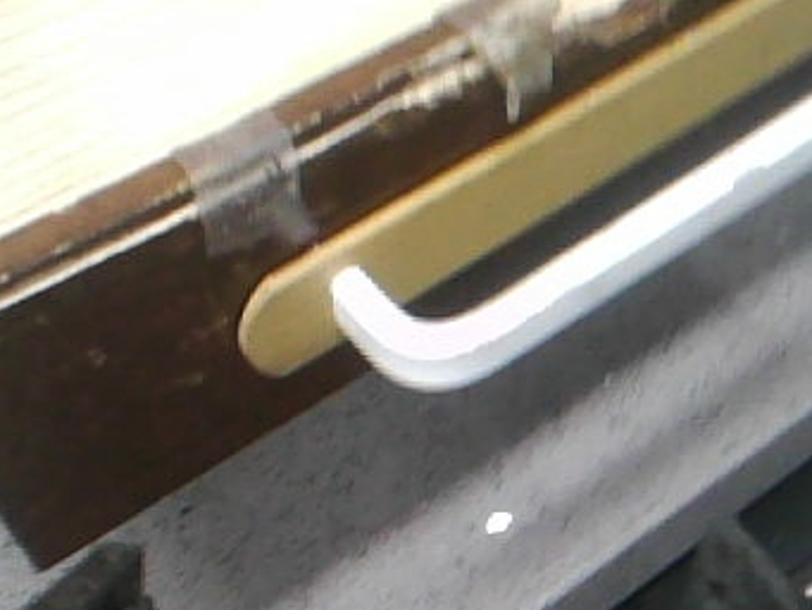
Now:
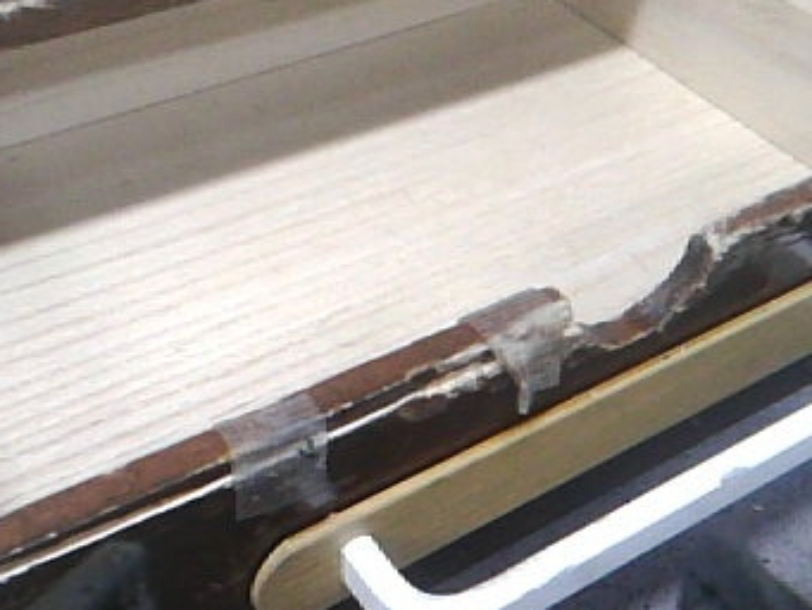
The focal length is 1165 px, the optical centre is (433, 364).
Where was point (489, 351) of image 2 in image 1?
[470, 50]
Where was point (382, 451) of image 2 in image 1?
[361, 173]
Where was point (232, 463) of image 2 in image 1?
[193, 191]
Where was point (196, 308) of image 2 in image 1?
[161, 60]
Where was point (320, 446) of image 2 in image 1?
[290, 168]
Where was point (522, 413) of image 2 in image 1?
[513, 121]
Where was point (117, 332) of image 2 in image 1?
[79, 92]
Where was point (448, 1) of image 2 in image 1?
out of view
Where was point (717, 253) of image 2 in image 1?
out of view
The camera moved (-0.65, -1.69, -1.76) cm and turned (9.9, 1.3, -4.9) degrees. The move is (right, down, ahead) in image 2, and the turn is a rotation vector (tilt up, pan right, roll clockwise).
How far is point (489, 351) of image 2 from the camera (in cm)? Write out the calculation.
Same point in image 1: (470, 50)
Lens distortion: small
With the camera's turn undone = (470, 50) rotated by (-9.9, -1.3, 4.9) degrees = (460, 261)
Disparity in y = 261 - 351 = -90 px
Pixels from centre = 261 - 364 = -103 px
Depth = (focal length * move down - pixels from centre * move ahead) / disparity = (1165 * (-1.69) - (-103) * (-1.76)) / (-90) = (-1968.85 - 181.28) / (-90) = -2150.13 / (-90) = 23.9 cm
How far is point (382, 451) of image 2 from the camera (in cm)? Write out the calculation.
Same point in image 1: (361, 173)
Lens distortion: small
With the camera's turn undone = (361, 173) rotated by (-9.9, -1.3, 4.9) degrees = (343, 369)
Disparity in y = 369 - 451 = -82 px
Pixels from centre = 369 - 364 = 5 px
Depth = (focal length * move down - pixels from centre * move ahead) / disparity = (1165 * (-1.69) - 5 * (-1.76)) / (-82) = (-1968.85 - (-8.8)) / (-82) = -1960.05 / (-82) = 23.9 cm
